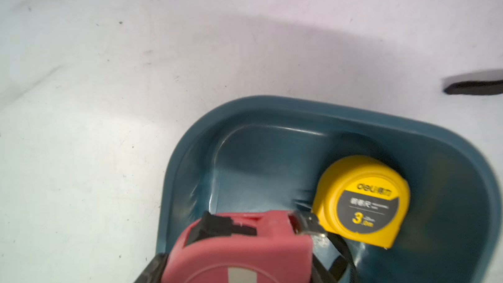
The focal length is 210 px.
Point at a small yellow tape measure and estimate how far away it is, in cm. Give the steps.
Pixel: (360, 206)
Edge pixels: (347, 238), (376, 160)
Apparent size = √((376 - 347)² + (238 - 160)²) = 83 px
Actual size ≈ 5.4 cm
Distance from the camera = focal length × actual size / apparent size = 210 × 5.4 / 83 = 13.7 cm
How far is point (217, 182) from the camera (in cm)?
16.6
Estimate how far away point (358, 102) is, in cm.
15.0
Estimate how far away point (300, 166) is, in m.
0.161
